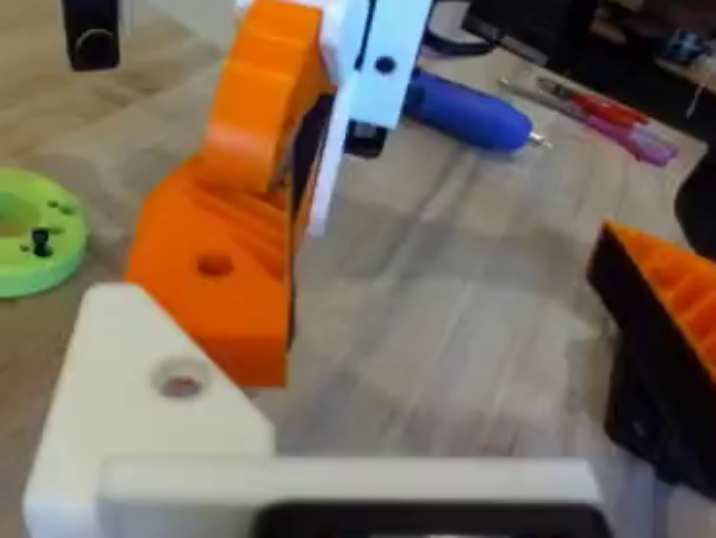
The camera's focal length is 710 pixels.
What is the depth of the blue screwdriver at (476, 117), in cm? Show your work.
Physical size ≈ 4.5 cm
Edges: (468, 142), (485, 94)
Apparent size = sqrt((485 - 468)^2 + (142 - 94)^2) = 51 px
Distance from the camera = focal length * physical size / apparent size = 710 * 4.5 / 51 = 62.6 cm
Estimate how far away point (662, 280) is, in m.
0.14
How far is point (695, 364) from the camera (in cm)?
12.3
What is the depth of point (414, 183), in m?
0.57
